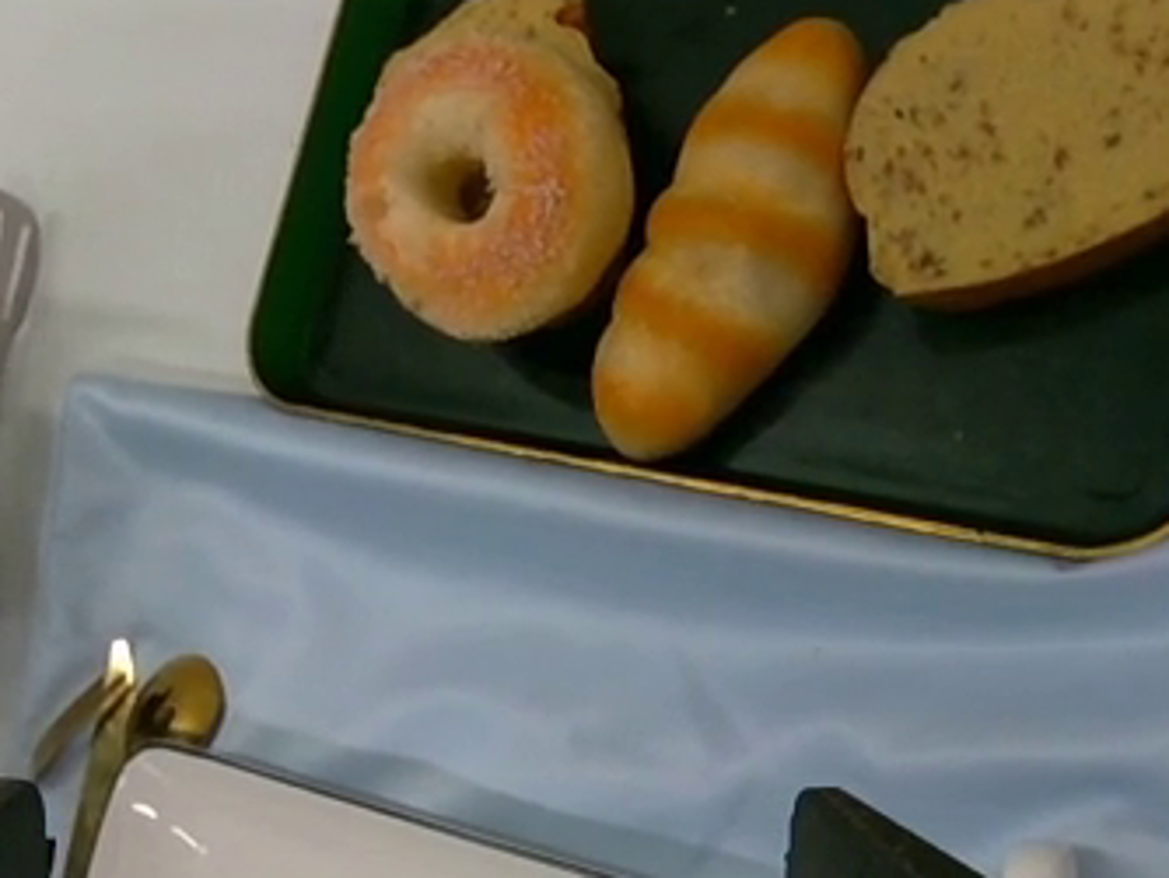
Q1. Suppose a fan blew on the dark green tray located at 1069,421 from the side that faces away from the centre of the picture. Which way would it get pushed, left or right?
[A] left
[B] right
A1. A

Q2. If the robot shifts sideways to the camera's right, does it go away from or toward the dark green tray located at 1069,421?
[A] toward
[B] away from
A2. A

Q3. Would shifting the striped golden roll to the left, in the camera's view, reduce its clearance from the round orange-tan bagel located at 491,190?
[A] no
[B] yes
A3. B

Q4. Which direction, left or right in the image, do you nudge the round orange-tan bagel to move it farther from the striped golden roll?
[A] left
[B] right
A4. A

